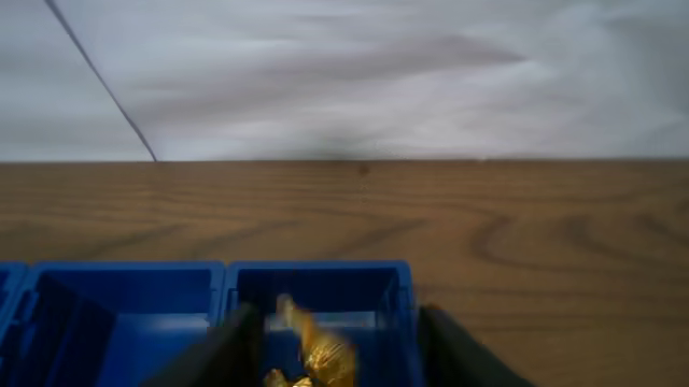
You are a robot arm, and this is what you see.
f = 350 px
Is the arm lined up on the white sheet at pixel (248, 79), give or take 0.04 metres?
no
fingertips to the white sheet at pixel (248, 79), forward component along the gripper's axis only in metres? Use a full sentence.
Measured along the approach axis, the fingertips are short of the white sheet at pixel (248, 79) by 0.163 metres.
The blue three-compartment tray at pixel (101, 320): how far in front of the fingers, along the direction the hand points in metres? Use a full sentence.
Projected onto the approach axis, the distance from the fingertips to the blue three-compartment tray comes to 0.083 metres.
Gripper needs to go left or right to reach the blue three-compartment tray? Use a full sentence.
Relative to the gripper, the blue three-compartment tray is on the left.
How far do you have to raise or lower the gripper, in its own frame, to point straight at the blue three-compartment tray in metres? Use a full sentence.
In the gripper frame, the vertical correction needed to align with the blue three-compartment tray is 0.102 metres down.
